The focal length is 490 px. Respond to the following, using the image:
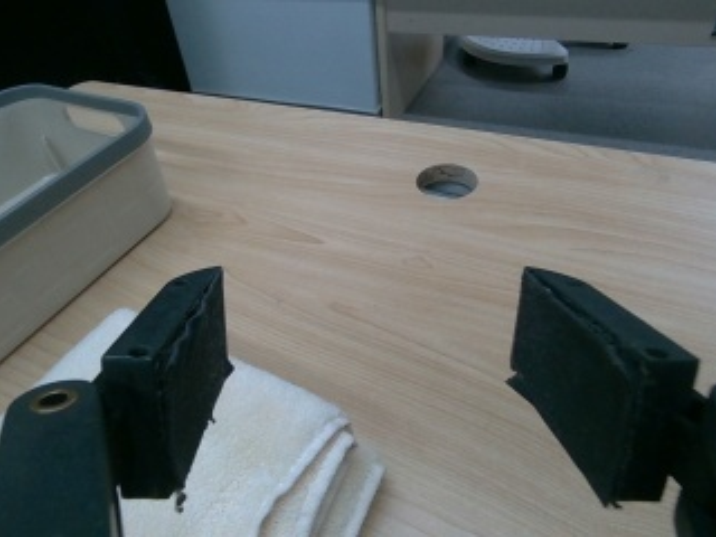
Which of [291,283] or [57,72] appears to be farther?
[57,72]

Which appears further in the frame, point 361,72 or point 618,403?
point 361,72

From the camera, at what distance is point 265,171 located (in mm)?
443

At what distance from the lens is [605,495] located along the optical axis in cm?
7.4

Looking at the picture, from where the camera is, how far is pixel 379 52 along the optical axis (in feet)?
4.73

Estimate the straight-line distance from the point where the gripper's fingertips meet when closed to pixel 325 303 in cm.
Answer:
21.1

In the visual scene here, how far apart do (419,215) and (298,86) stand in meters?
1.35

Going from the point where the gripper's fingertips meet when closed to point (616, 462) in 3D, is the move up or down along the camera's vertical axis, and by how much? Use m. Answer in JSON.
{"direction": "down", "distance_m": 0.021}

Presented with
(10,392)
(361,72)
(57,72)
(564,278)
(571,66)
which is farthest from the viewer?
(571,66)

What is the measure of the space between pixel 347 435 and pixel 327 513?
33 mm

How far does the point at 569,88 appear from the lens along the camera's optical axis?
1.69 metres

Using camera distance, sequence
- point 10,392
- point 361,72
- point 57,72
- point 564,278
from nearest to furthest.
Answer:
point 564,278
point 10,392
point 57,72
point 361,72

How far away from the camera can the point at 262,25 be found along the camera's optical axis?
1.46 m

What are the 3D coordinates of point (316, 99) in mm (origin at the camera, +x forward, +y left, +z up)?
(1602, 139, 560)

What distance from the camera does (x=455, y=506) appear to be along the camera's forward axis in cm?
22.6

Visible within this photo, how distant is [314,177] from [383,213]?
0.269 feet

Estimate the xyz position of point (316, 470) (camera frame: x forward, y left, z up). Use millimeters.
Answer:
(198, 17, -83)

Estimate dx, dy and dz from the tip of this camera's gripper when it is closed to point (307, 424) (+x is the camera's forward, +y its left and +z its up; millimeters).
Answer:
(94, 23, -60)

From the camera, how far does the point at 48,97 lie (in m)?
0.42

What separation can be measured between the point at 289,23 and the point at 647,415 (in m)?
1.58

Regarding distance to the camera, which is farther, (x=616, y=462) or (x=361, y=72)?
(x=361, y=72)

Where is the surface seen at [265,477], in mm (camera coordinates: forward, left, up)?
(197, 38, -86)

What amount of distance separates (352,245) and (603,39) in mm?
1186

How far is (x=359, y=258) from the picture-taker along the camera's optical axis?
0.35 meters

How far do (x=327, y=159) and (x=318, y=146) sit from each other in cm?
2.7

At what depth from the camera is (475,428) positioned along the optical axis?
0.828ft

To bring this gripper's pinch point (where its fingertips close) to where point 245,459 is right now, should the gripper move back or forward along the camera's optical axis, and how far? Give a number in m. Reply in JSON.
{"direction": "forward", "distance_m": 0.090}
